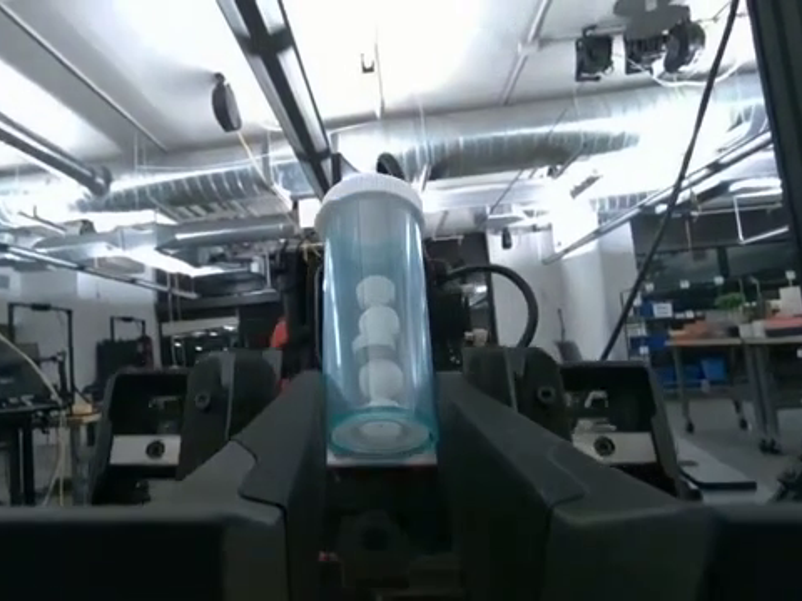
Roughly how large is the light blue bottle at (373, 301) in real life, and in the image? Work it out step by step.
True size ≈ 6.5 cm
Edge pixels: (365, 174), (384, 460)
Size in pixels = √((384 − 365)² + (460 − 174)²) = 287 px
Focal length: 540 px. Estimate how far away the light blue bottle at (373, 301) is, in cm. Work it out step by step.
Depth = focal length × true size ÷ size in pixels = 540 × 6.5 ÷ 287 = 12.2 cm
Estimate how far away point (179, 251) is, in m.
5.086
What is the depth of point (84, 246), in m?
4.920
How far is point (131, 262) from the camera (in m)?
5.129
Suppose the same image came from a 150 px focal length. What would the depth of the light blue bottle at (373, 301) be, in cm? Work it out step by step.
Depth = focal length × true size ÷ size in pixels = 150 × 6.5 ÷ 287 = 3.4 cm
